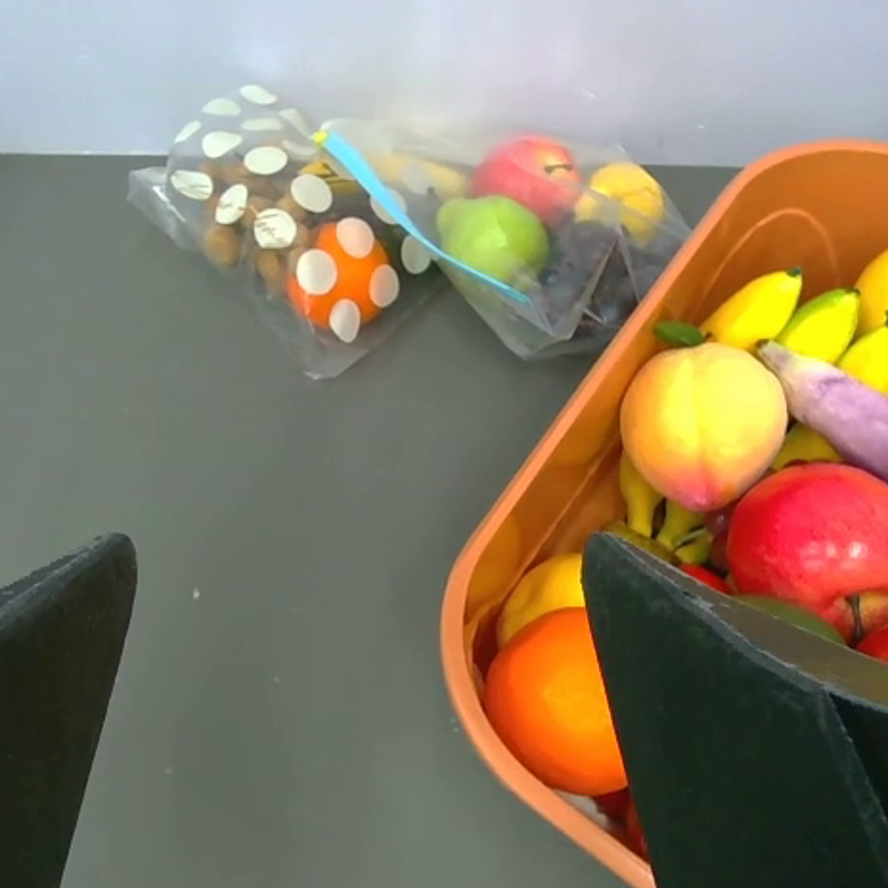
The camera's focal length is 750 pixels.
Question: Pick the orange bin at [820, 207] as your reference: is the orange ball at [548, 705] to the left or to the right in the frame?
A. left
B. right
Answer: A

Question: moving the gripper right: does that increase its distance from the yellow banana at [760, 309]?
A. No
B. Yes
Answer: A

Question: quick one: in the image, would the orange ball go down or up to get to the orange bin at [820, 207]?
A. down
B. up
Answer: B

